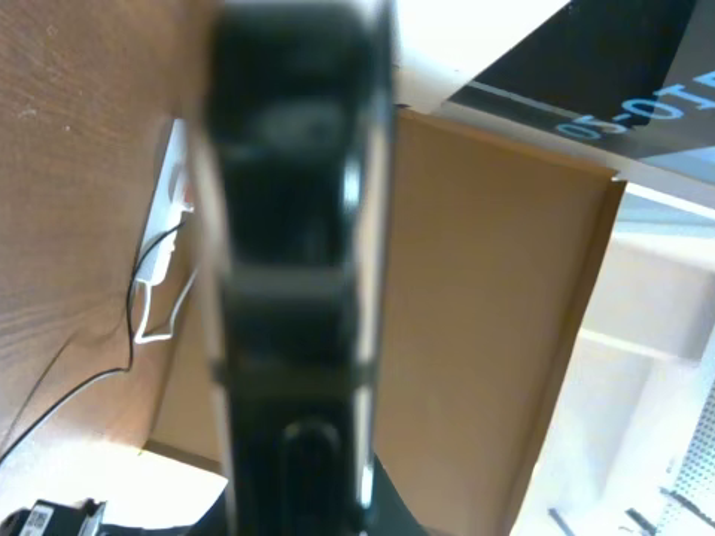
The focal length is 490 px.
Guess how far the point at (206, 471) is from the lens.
The depth is 102.4 centimeters.

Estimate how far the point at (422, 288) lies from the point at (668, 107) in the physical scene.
approx 51.5 centimeters

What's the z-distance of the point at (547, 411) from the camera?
That's 105.5 centimeters.

